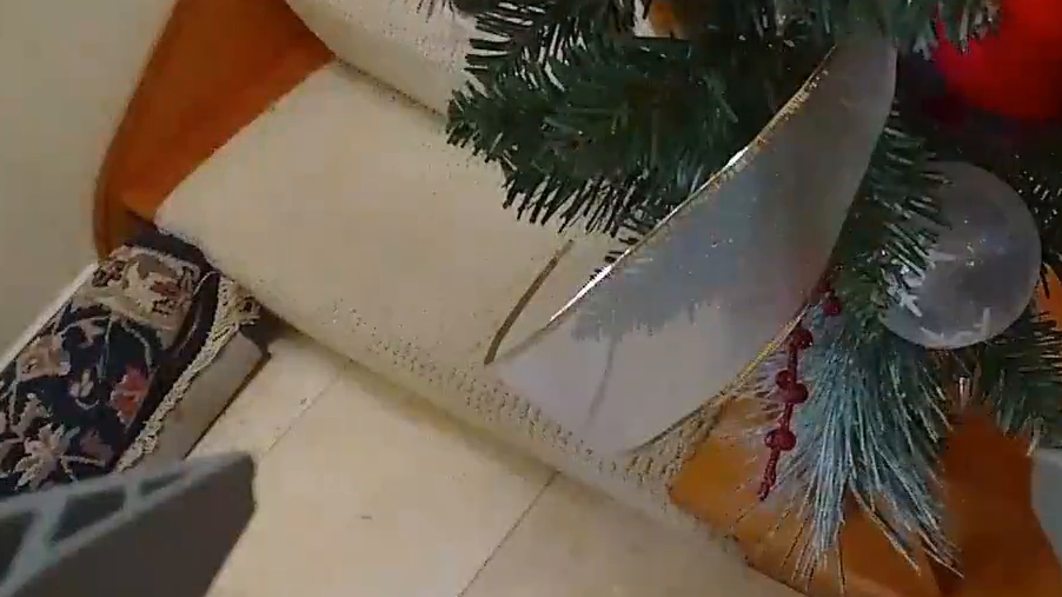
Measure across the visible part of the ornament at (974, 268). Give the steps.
Physical span ≈ 7.3 cm
Edges: (941, 349), (1008, 187)
Apparent span = √((1008 − 941)² + (349 − 187)²) = 175 px
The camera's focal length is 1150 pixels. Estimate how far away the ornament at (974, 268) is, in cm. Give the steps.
Depth = focal length × physical span ÷ apparent span = 1150 × 7.3 ÷ 175 = 48.0 cm
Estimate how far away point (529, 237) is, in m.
1.34
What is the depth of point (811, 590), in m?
1.01
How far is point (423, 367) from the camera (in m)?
1.28
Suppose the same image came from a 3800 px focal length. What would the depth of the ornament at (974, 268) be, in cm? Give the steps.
Depth = focal length × physical span ÷ apparent span = 3800 × 7.3 ÷ 175 = 158.5 cm
